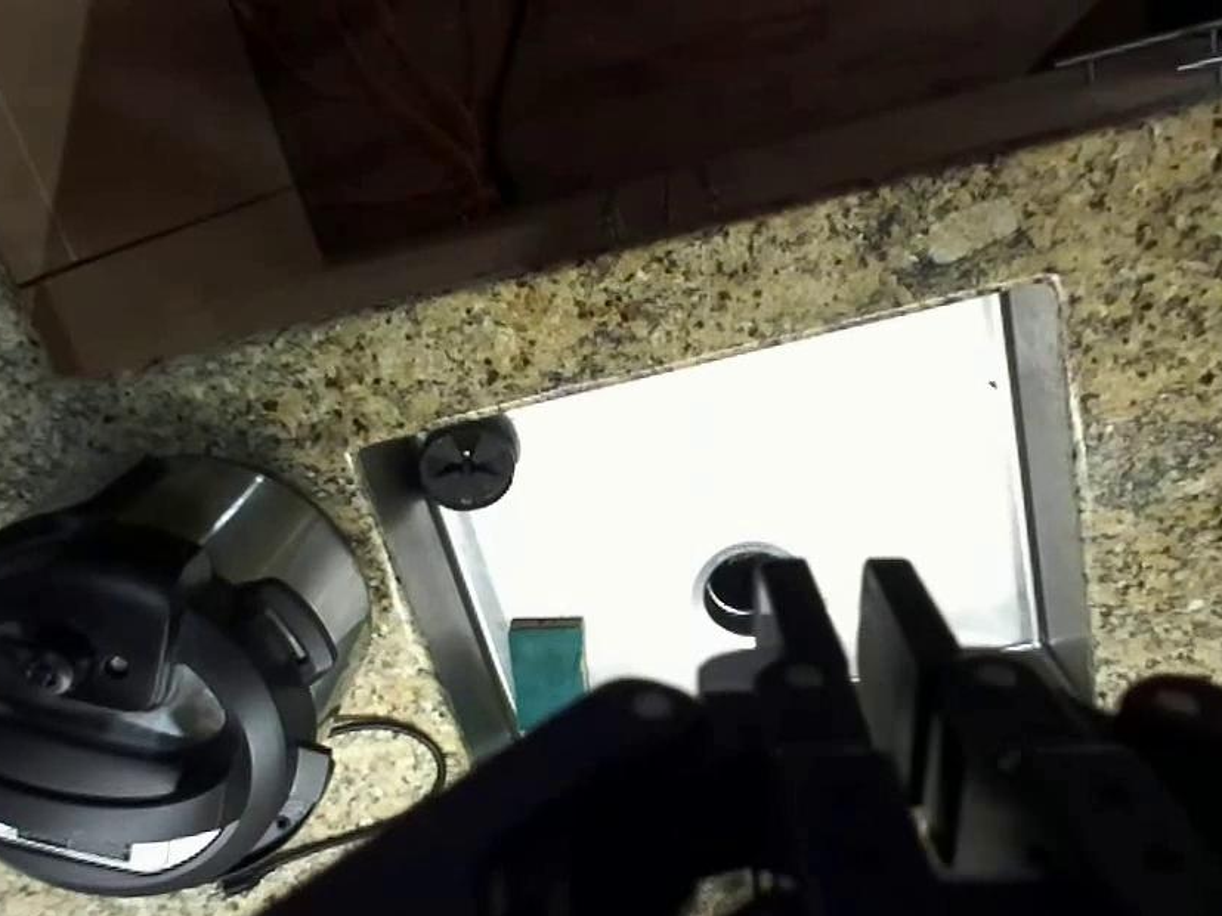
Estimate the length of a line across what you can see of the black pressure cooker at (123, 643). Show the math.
Real size ≈ 24.1 cm
Edge pixels: (58, 508), (232, 869)
Size in pixels = √((232 - 58)² + (869 - 508)²) = 401 px
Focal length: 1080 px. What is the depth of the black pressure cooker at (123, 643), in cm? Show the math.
Distance from the camera = focal length · real size / size in pixels = 1080 · 24.1 / 401 = 64.9 cm
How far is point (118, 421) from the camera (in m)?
0.790
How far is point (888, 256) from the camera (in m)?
0.725
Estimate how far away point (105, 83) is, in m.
1.007
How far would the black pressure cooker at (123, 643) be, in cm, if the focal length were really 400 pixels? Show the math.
Distance from the camera = focal length · real size / size in pixels = 400 · 24.1 / 401 = 24.0 cm
